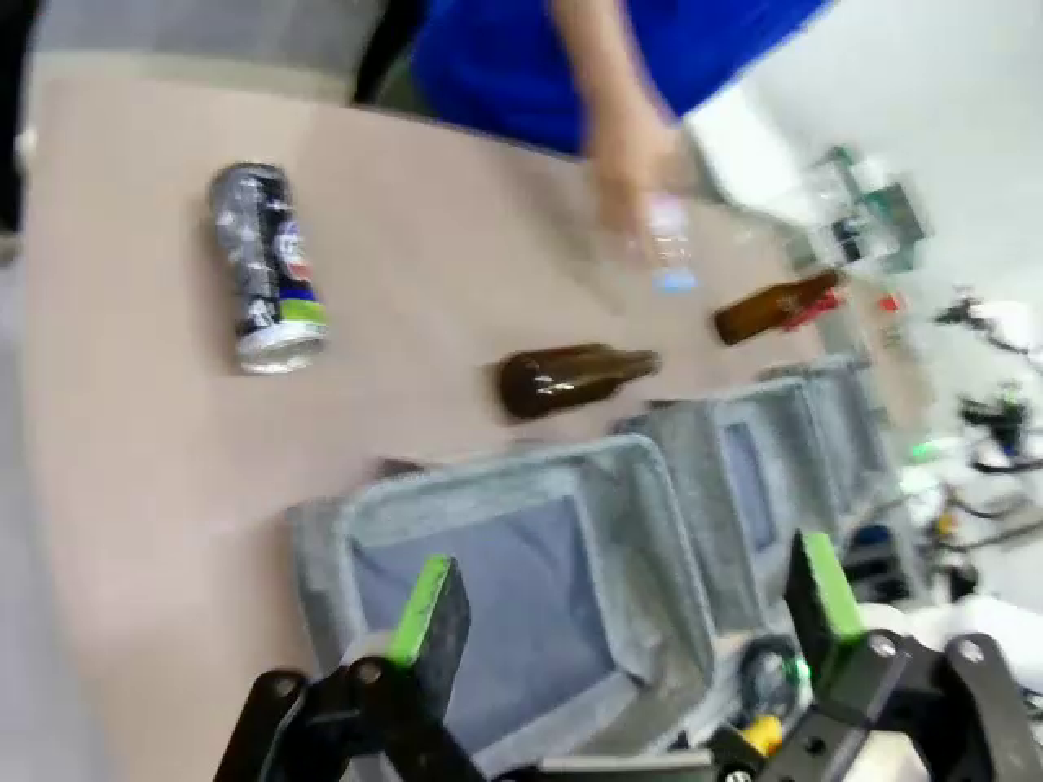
From the image, the width of the brown bottle at x=541, y=382 is estimated at 1.9 in.
